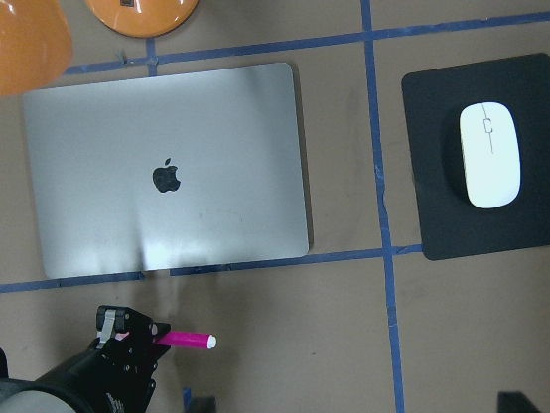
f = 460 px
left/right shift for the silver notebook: 19.0 centimeters to the left
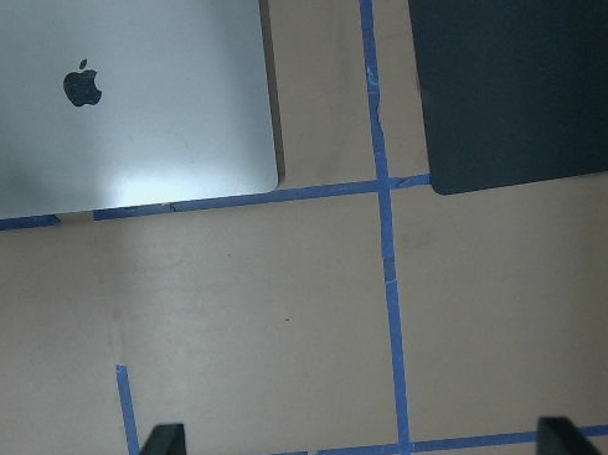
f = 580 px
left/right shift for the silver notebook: 19.5 centimeters to the left
